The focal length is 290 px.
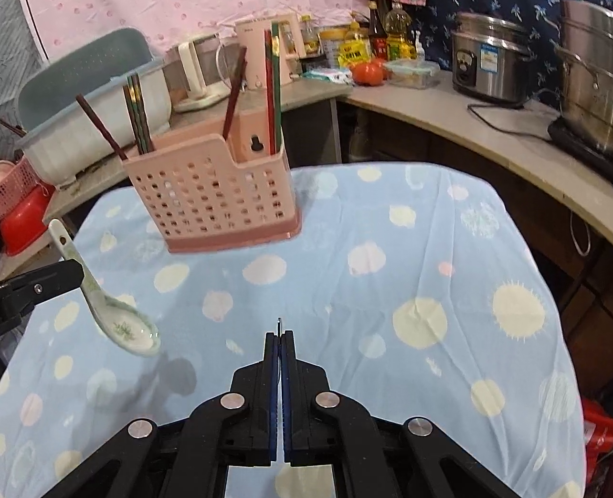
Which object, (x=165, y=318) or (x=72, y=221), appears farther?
(x=72, y=221)

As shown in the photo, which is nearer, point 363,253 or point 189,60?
point 363,253

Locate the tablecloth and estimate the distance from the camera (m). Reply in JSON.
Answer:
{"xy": [422, 283], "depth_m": 0.277}

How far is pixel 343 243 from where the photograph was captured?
335 millimetres

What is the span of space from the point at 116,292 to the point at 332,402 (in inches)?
14.40

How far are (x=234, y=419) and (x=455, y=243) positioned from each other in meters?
0.306

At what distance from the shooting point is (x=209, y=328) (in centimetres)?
27.7

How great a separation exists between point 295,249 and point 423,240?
0.148 m

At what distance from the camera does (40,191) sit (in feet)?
1.821

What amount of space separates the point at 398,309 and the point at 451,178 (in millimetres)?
227

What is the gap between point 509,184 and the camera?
48.5 centimetres

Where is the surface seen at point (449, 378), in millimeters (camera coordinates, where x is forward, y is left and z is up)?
(201, -117, -100)

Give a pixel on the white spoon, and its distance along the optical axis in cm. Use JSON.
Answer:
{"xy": [110, 312], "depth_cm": 16.3}

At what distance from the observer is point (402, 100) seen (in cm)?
65.8

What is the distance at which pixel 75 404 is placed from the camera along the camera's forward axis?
0.215 m

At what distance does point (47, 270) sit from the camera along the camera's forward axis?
0.119 meters

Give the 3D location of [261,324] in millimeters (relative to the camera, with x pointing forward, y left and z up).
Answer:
(273, 42, -72)

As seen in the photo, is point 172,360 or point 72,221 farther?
point 72,221

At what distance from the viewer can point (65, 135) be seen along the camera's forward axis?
1.514 ft
